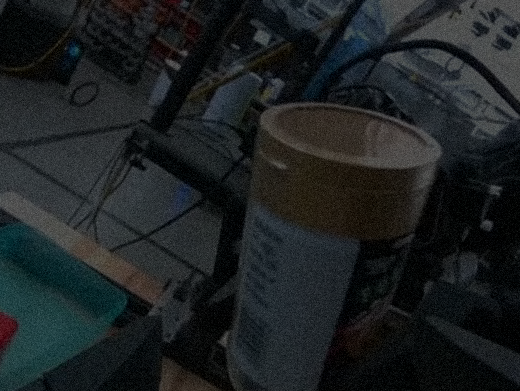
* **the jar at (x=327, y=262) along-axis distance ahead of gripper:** 0.045 meters
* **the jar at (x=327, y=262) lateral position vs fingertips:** Right 0.014 meters
